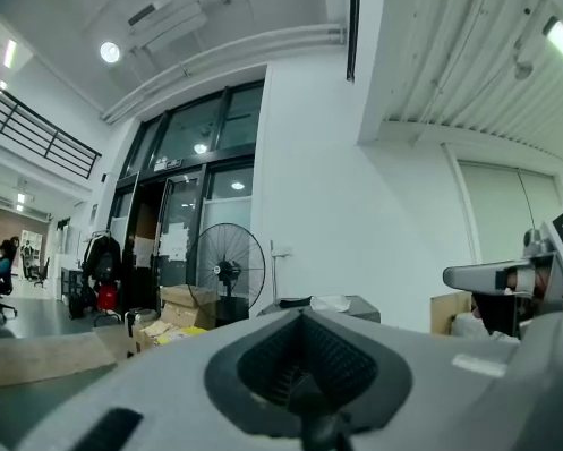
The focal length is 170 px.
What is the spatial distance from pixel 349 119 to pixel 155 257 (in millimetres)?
3233

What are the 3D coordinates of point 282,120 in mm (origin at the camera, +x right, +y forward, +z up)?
(-1, 1973, 1329)

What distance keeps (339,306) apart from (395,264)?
0.96m

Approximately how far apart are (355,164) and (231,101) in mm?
2871

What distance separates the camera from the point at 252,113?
8.809 feet

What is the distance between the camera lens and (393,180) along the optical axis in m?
1.50

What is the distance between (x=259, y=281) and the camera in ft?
5.11

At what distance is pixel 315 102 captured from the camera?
1.94 meters

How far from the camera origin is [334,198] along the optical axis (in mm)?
1594

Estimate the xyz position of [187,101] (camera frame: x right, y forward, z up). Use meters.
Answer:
(-2.174, 3.160, 2.805)

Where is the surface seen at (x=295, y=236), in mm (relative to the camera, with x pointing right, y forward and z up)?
(127, 1597, -101)

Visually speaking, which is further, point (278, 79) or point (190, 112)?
point (190, 112)

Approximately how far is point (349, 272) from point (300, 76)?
9.409 ft

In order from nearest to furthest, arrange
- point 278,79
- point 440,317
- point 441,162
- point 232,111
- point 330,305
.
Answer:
point 330,305, point 440,317, point 441,162, point 278,79, point 232,111

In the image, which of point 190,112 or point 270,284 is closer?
point 270,284

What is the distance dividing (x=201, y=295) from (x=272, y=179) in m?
1.38

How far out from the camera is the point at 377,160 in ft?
5.21

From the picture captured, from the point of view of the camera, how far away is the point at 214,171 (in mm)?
2492

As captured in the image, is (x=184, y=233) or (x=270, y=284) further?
(x=184, y=233)

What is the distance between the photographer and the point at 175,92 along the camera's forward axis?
2.90m

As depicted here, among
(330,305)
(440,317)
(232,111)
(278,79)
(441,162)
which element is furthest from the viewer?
(232,111)

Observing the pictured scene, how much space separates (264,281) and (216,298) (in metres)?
0.64

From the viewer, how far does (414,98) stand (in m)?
1.24
